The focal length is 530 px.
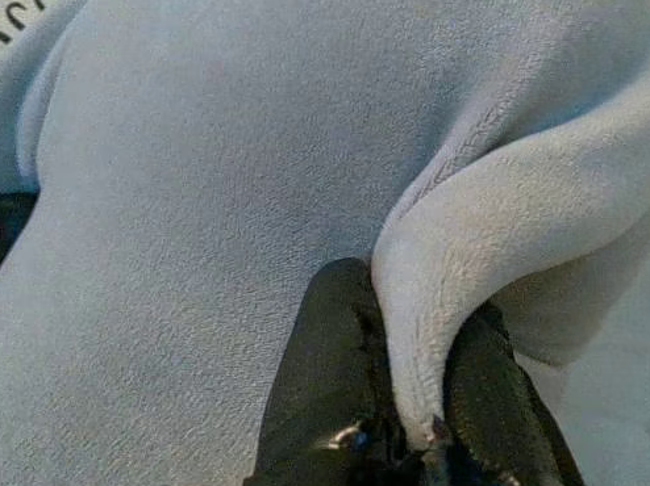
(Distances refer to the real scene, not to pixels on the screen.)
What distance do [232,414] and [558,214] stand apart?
0.061 meters

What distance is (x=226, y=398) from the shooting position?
89mm

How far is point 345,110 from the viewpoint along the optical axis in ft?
0.324

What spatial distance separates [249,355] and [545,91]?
69 mm

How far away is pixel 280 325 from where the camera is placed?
0.310 ft

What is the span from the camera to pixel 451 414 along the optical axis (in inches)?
2.35

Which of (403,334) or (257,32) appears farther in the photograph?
(257,32)

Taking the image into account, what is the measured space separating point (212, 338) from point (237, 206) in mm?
25

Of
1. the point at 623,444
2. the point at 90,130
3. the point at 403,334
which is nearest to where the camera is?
the point at 403,334

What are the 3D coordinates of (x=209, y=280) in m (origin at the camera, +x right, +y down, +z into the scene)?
(-0.021, 0.007, 0.099)

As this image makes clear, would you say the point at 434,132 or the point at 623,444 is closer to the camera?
the point at 434,132

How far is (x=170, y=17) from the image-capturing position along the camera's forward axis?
0.118 metres

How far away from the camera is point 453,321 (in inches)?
2.61

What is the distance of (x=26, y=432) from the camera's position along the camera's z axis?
0.304ft

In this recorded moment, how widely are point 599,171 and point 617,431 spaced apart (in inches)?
7.07

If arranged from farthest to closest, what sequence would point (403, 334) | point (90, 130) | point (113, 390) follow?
point (90, 130)
point (113, 390)
point (403, 334)

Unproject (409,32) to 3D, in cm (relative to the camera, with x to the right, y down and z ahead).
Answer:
(1.6, -3.9, 9.7)

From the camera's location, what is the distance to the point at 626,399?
0.221 meters

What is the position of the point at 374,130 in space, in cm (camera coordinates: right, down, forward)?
(0.9, -2.1, 9.7)

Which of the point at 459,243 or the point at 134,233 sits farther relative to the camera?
the point at 134,233

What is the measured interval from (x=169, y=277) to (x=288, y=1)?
0.192 ft

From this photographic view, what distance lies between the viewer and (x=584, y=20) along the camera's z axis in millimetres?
89

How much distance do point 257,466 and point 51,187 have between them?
0.094 m
